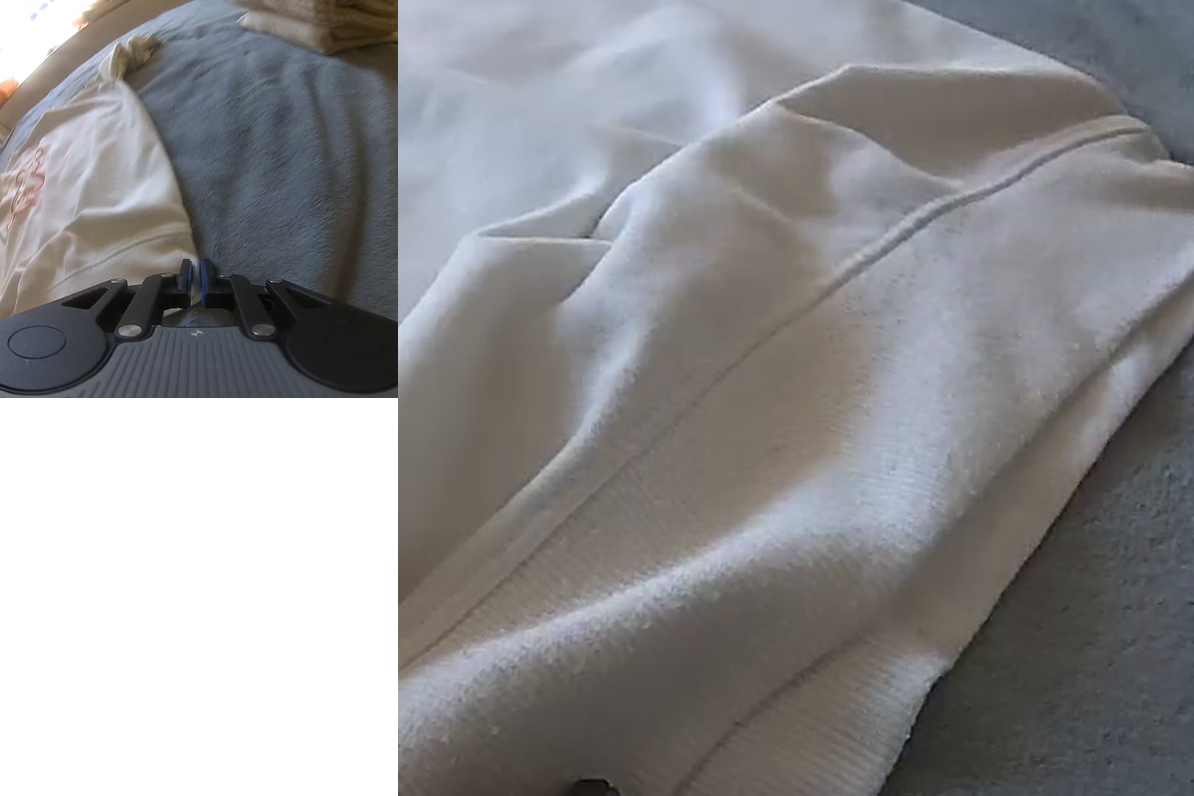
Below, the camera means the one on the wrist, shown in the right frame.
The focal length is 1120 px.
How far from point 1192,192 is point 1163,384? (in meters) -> 0.098 meters.
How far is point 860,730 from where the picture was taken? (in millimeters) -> 178 millimeters.
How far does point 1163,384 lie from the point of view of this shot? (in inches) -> 10.7 inches.
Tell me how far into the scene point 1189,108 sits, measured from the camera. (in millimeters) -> 408 millimeters.
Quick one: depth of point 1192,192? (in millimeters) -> 339 millimeters.
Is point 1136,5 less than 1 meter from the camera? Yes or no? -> Yes.
